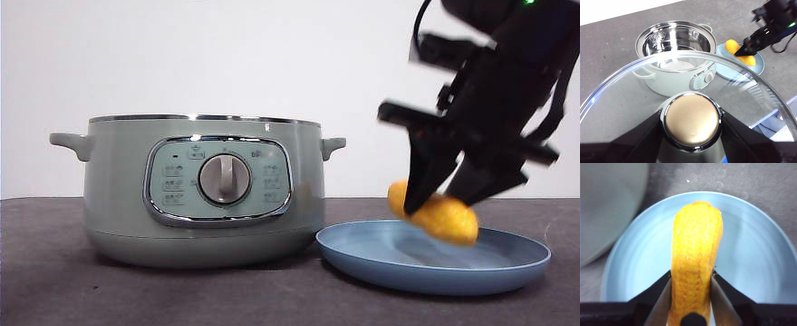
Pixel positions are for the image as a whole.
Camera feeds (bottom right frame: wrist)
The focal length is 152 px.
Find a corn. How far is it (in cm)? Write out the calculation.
Location: (695, 261)
Edge pixels: (671, 262), (713, 265)
Size in pixels = √((713 − 671)² + (265 − 262)²) = 42 px
Real size ≈ 3.1 cm
Depth = focal length × real size / size in pixels = 152 × 3.1 / 42 = 11.2 cm
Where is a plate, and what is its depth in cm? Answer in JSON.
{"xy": [756, 261], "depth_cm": 16.6}
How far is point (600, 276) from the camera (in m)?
0.202
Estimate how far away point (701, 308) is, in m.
0.108
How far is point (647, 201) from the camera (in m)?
0.217
